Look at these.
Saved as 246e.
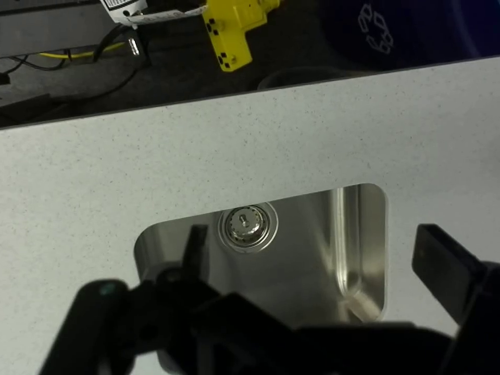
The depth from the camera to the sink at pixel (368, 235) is 67.8cm.
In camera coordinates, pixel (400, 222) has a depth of 60.4cm.
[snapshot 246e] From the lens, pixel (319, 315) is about 74.6cm away.
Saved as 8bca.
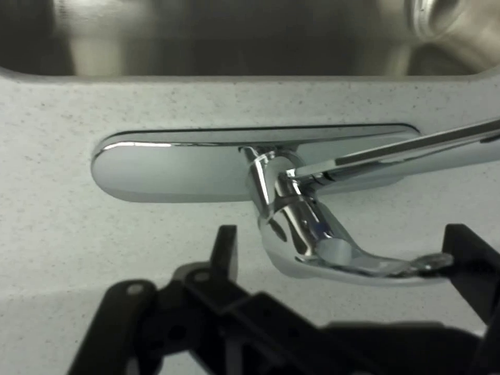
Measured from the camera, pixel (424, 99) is 28.3cm away.
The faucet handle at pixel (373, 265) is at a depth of 18.7cm.
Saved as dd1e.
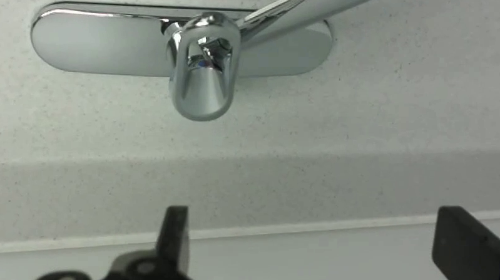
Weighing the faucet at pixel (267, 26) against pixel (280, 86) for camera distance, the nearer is the faucet at pixel (267, 26).
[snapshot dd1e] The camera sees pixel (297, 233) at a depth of 45.3cm.
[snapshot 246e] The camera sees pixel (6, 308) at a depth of 49.9cm.
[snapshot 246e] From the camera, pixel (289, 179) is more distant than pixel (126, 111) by 7.9cm.
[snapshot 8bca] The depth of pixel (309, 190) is 24.7cm.
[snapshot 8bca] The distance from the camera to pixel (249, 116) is 26.8cm.
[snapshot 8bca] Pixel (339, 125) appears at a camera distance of 28.7cm.
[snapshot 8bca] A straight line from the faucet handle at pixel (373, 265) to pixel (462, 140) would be 7.2cm long.
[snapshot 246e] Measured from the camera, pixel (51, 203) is 46.6cm away.
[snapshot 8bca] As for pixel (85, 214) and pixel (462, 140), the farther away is pixel (85, 214).
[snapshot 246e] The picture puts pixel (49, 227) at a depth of 47.6cm.
